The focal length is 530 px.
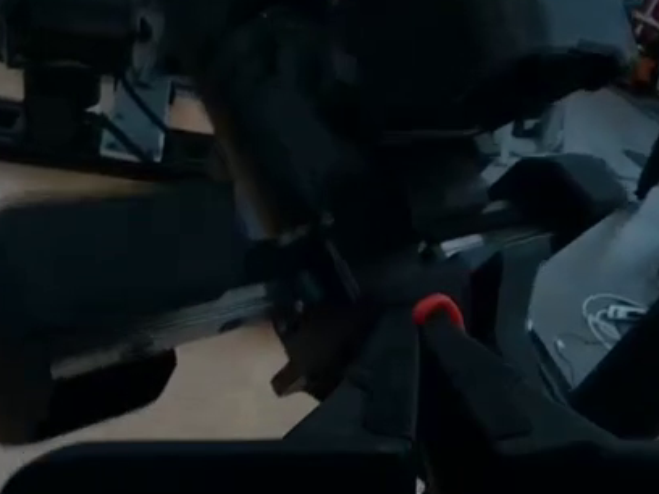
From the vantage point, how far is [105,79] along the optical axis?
0.450 m

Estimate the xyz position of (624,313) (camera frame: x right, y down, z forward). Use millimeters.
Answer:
(1190, 271, 2033)

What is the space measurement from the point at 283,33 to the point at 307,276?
0.220ft

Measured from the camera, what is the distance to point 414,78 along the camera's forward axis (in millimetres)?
112

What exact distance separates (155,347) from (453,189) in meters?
0.081

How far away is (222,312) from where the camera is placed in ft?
0.359

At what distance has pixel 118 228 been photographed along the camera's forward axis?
0.286 feet

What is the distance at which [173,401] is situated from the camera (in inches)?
12.44

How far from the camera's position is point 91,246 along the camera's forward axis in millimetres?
84

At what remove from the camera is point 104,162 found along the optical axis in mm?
460

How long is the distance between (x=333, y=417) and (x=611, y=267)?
2618mm

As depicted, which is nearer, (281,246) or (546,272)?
(281,246)

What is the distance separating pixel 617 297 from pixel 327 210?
2358 mm

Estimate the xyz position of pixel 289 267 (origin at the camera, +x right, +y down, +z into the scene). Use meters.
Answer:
(-0.009, 0.005, 0.120)

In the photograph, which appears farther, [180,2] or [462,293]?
[180,2]

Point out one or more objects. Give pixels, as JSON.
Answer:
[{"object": "red cord", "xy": [433, 305]}]

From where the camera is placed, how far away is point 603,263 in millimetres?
2338

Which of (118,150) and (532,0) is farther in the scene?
(118,150)
